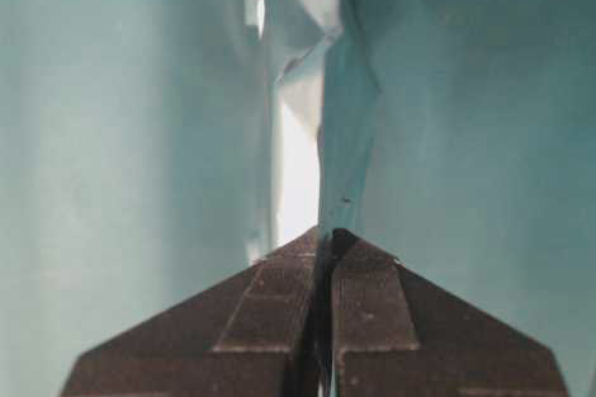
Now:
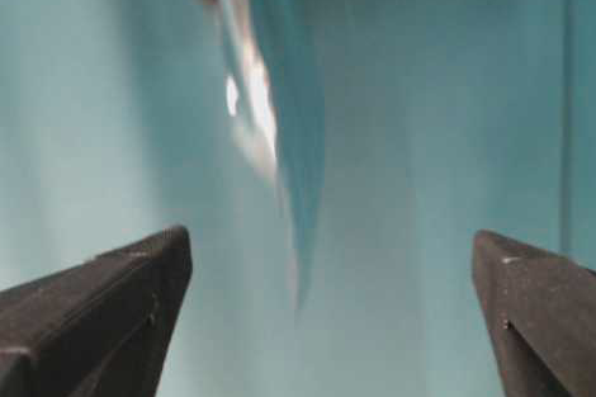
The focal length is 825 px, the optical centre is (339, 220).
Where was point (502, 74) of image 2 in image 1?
[570, 209]
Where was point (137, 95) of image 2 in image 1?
[163, 173]
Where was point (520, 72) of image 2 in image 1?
[589, 211]
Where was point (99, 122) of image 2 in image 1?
[114, 195]
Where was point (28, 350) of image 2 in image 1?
on the gripper
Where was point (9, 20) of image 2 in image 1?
[29, 72]
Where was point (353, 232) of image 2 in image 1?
hidden
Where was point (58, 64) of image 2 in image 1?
[79, 127]
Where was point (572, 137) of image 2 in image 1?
out of view
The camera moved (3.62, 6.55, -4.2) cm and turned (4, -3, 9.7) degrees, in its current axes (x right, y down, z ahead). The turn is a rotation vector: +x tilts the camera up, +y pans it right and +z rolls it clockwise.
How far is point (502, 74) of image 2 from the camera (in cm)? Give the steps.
In image 1: (570, 209)
Lens distortion: small
Without the rotation = (570, 209) rotated by (-4, 3, -9.7) degrees = (617, 224)
Shift in y = 224 − 74 = 150 px
Pixels from centre = 224 − 220 = 4 px
Depth = (focal length × move down − pixels from centre × move ahead) ÷ shift = (825 × 6.55 − 4 × (-4.2)) ÷ 150 = (5403.75 − (-16.8)) ÷ 150 = 5420.55 ÷ 150 = 36.1 cm
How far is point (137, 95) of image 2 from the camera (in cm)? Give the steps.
In image 1: (163, 173)
Lens distortion: small
Without the rotation = (163, 173) rotated by (-4, 3, -9.7) degrees = (207, 257)
Shift in y = 257 − 95 = 162 px
Pixels from centre = 257 − 220 = 37 px
Depth = (focal length × move down − pixels from centre × move ahead) ÷ shift = (825 × 6.55 − 37 × (-4.2)) ÷ 162 = (5403.75 − (-155.4)) ÷ 162 = 5559.15 ÷ 162 = 34.3 cm
